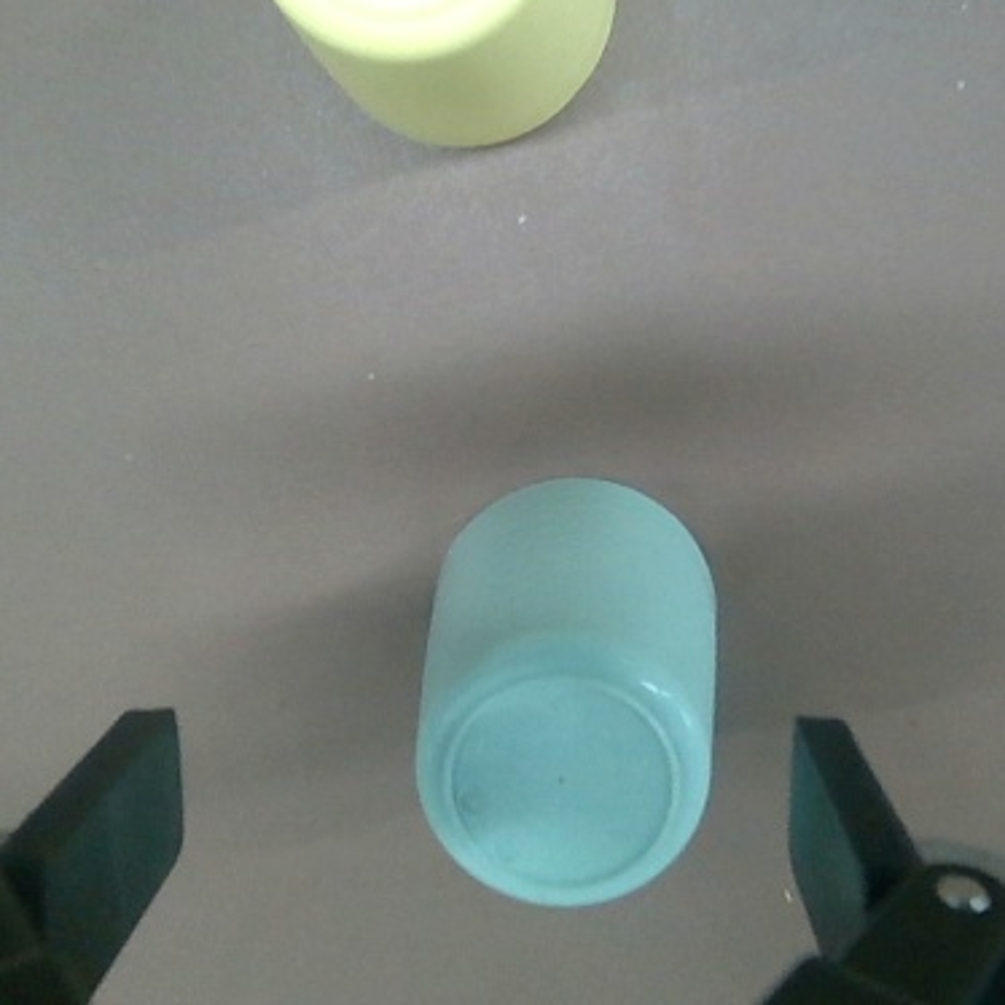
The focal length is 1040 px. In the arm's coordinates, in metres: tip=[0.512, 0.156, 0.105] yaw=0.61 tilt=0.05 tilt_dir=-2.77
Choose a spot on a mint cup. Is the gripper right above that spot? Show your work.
Mint cup: pixel (565, 724)
Going straight down, the gripper lands at: (511, 678)
Gap right in the picture ≈ 0.010 m
Gap up in the picture ≈ -0.009 m
Picture right, in the arm's axes = (cos(yaw), sin(yaw)) = (cos(0.61), sin(0.61)) = (0.820, 0.573)
Picture up, in the arm's axes = (-sin(yaw), cos(yaw)) = (-0.573, 0.820)
Move = gap right · picture right + gap up · picture up = 0.010 · (0.820, 0.573) + (-0.009) · (-0.573, 0.820) = (0.013, -0.002) m
New position = tip + move = (0.512, 0.156) + (0.013, -0.002) = (0.525, 0.154) m
Distance to move = √(0.013² + (-0.002)²) = 0.013 m
Lined up (within 0.02 m)? 0.013 < 0.02, so yes
